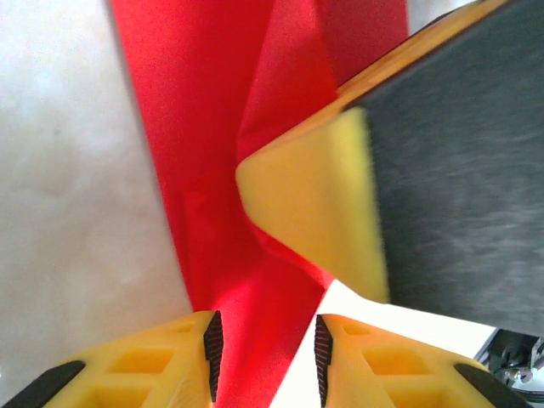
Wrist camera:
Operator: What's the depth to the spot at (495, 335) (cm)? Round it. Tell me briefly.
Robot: 27 centimetres.
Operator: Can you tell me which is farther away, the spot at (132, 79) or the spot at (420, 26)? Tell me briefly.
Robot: The spot at (420, 26), I'd say.
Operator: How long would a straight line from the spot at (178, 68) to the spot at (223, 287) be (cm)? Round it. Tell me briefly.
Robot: Just about 6 centimetres.
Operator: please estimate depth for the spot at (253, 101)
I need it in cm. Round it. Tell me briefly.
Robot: Roughly 9 centimetres from the viewpoint.
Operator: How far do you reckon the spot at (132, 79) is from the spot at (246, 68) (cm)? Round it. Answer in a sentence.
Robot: It's about 3 centimetres.
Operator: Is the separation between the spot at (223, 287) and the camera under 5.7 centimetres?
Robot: No
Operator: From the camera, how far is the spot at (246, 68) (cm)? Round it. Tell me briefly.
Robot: Roughly 9 centimetres.
